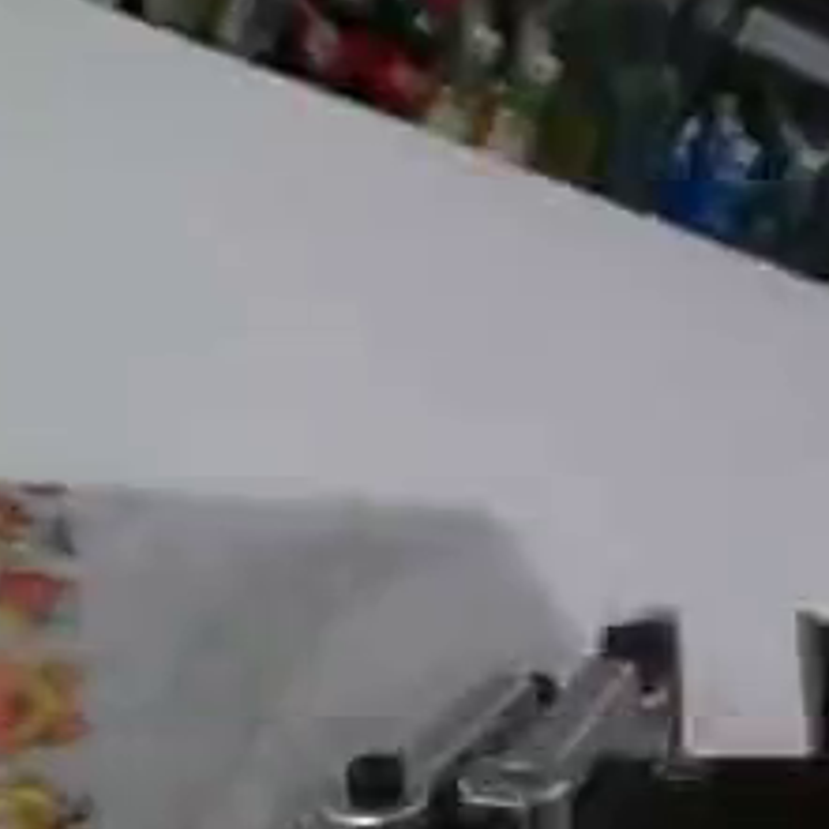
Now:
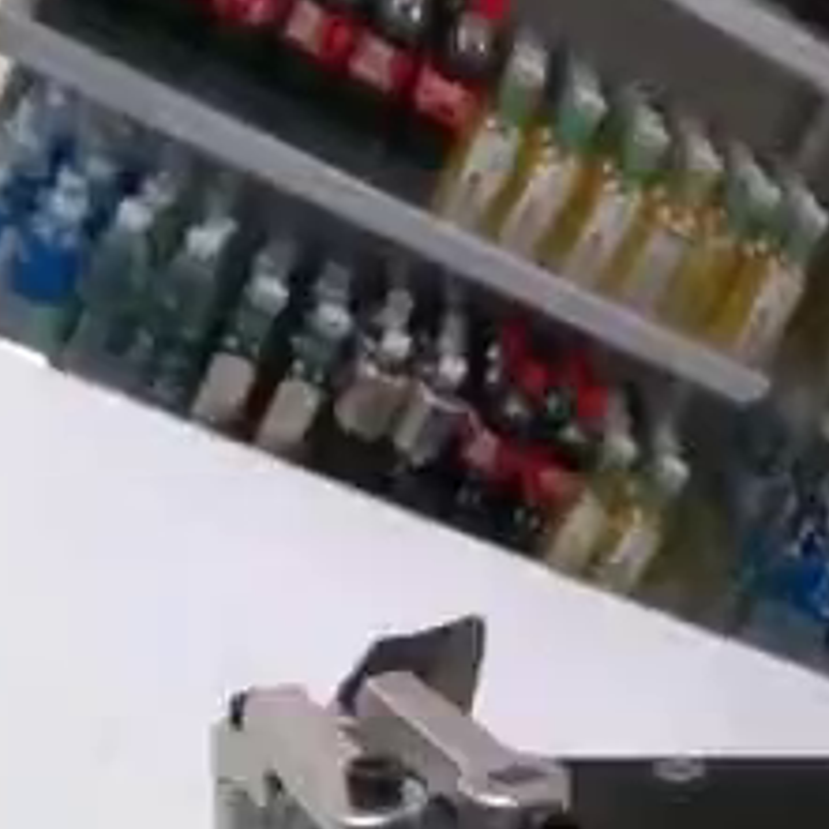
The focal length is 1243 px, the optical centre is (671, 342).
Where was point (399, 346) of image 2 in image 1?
out of view
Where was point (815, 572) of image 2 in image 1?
[703, 175]
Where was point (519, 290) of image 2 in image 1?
out of view
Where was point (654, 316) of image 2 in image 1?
out of view
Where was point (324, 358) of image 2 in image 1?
out of view
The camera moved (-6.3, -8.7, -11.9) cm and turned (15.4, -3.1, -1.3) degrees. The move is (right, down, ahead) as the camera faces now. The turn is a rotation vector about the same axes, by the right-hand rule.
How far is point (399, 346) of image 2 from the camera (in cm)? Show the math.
Match in image 1: out of view, so can't triangulate
Depth ≈ 135.2 cm
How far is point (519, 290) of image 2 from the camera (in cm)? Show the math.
Match in image 1: out of view, so can't triangulate
Depth ≈ 132.9 cm
